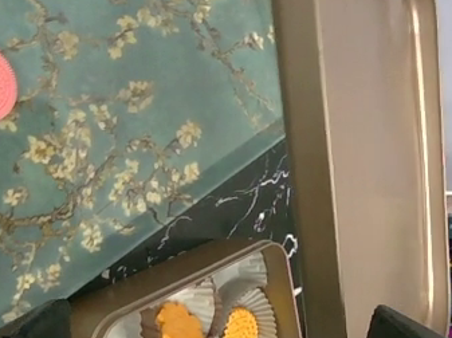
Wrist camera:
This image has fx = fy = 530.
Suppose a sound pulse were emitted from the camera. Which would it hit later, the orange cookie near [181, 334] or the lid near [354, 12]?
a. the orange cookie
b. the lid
a
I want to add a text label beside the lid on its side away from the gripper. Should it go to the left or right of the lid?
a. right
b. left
a
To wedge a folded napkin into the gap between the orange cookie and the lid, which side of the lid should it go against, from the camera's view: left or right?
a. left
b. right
a
